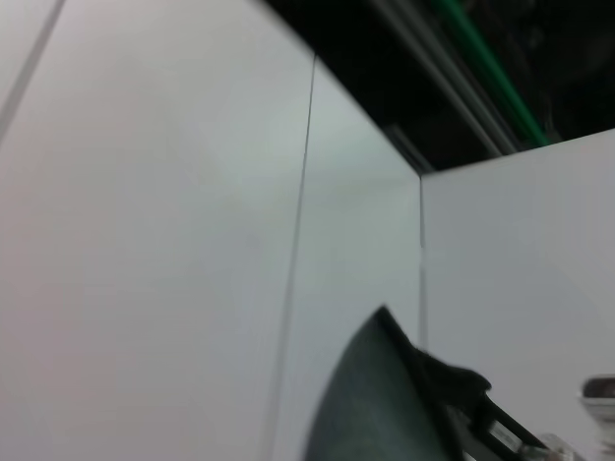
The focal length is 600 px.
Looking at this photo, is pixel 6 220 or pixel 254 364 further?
pixel 254 364

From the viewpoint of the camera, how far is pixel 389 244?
0.996 metres

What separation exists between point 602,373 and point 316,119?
0.541m

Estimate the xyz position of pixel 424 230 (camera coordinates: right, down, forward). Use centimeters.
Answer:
(21.2, 0.0, 108.8)

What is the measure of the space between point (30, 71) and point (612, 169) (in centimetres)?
87.5

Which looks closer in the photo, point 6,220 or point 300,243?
point 6,220

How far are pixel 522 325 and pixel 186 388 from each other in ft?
1.890

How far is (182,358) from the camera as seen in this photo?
56.6 centimetres

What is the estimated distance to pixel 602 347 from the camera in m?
0.870

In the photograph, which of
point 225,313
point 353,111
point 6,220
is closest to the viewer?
point 6,220

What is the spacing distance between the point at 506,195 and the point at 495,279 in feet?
0.527

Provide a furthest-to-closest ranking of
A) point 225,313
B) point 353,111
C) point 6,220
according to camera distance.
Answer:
1. point 353,111
2. point 225,313
3. point 6,220

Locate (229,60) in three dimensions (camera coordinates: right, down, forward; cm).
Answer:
(-9.3, -20.4, 72.0)

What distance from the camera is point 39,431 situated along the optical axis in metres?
0.437

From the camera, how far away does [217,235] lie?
0.640m

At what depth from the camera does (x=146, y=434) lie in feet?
1.691

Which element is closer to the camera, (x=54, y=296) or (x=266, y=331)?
(x=54, y=296)

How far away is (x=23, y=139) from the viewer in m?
0.470

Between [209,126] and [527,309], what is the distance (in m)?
0.579

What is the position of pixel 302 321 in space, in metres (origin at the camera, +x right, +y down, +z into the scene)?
(-0.006, 0.115, 0.747)

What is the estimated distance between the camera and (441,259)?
3.425 ft

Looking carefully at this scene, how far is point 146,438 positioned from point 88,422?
6.2 cm

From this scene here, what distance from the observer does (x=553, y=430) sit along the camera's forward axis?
84.5 cm
